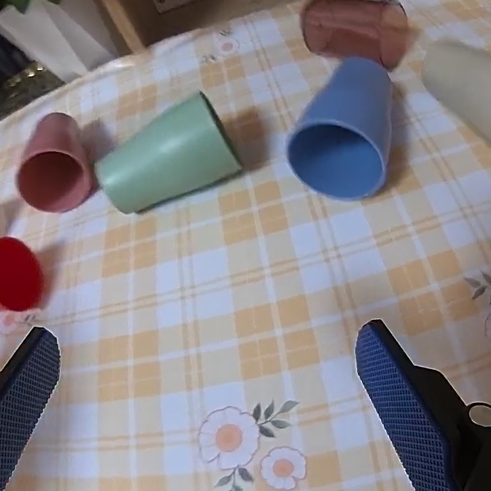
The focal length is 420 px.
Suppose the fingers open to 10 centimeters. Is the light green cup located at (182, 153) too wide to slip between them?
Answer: No.
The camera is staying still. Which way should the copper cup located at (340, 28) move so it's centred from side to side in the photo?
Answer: left
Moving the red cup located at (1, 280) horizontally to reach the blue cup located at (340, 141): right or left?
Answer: right
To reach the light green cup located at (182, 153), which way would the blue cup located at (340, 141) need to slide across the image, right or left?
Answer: left
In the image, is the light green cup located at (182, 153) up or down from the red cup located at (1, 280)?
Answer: up
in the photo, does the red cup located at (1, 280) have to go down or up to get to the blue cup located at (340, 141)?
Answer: up
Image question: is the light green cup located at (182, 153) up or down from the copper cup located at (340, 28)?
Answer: down
